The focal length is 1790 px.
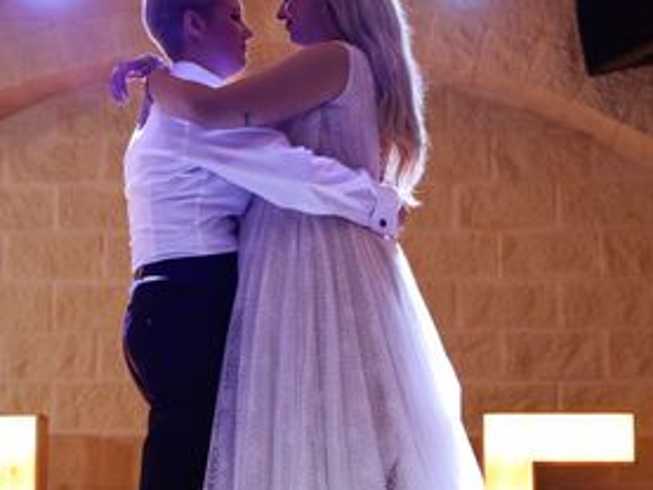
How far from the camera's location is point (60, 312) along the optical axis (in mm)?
6784

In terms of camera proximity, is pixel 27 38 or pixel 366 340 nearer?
pixel 366 340

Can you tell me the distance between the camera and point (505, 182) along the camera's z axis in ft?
22.6

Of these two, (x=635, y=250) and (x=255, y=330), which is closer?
(x=255, y=330)

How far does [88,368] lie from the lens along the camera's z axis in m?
6.74

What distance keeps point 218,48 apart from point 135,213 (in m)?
0.36

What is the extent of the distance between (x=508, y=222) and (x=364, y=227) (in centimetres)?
363

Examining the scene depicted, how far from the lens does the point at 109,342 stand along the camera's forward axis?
6745mm

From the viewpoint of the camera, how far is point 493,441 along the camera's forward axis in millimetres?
6077

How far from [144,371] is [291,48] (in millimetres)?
3837

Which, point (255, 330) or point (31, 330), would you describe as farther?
point (31, 330)

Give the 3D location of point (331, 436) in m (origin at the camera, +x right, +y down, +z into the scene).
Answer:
(0.01, 0.33, 3.11)

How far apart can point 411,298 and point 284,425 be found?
0.41m

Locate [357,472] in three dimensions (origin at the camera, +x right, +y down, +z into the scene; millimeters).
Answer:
(53, 395, 3092)

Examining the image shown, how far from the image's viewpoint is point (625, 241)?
685cm

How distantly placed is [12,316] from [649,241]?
244 cm

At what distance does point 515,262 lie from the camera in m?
6.82

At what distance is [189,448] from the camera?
318 centimetres

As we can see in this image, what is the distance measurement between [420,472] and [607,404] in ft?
12.0

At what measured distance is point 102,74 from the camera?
6886mm

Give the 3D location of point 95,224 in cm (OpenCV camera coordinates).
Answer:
(-89, -8, 685)
